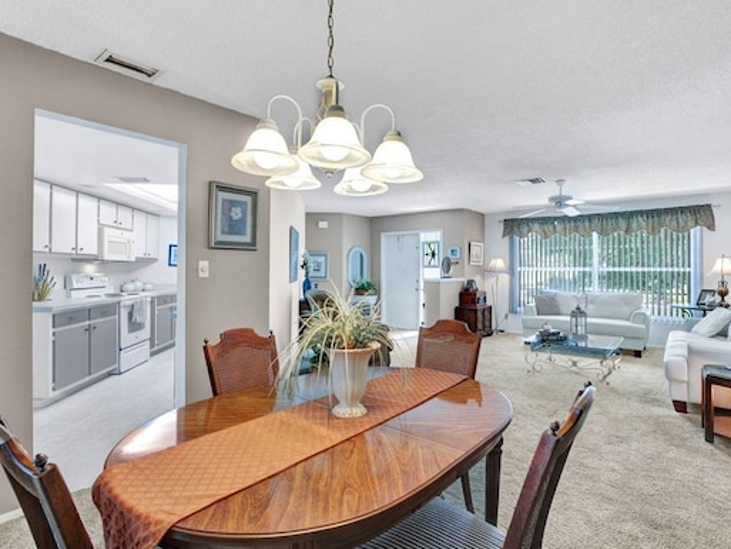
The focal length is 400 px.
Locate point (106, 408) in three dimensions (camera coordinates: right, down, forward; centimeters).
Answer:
(-222, 115, 345)

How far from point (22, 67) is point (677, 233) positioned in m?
7.66

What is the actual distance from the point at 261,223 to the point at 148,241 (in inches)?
170

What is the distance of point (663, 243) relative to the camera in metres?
6.26

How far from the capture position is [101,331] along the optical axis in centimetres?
427

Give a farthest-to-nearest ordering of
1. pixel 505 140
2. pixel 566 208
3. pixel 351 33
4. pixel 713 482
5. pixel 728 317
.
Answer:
pixel 566 208, pixel 728 317, pixel 505 140, pixel 713 482, pixel 351 33

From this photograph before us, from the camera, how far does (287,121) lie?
300cm

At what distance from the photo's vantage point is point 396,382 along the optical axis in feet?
6.08

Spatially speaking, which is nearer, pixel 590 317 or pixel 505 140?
pixel 505 140

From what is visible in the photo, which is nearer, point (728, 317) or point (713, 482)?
point (713, 482)

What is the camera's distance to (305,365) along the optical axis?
2173mm

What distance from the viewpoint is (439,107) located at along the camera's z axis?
8.99 ft

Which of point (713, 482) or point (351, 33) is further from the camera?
point (713, 482)

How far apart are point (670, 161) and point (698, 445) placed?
277cm

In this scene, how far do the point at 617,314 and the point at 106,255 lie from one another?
23.7ft

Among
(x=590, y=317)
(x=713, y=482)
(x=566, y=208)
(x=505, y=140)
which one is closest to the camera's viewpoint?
(x=713, y=482)

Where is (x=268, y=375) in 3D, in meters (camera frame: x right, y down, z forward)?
(-0.47, 0.49, 1.95)

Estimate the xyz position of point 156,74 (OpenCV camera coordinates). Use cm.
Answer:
(-120, -114, 228)

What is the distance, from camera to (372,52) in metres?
2.03

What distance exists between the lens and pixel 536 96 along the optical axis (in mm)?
2552

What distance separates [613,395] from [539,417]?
1.11 metres

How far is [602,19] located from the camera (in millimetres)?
1763

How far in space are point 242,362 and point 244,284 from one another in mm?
1096
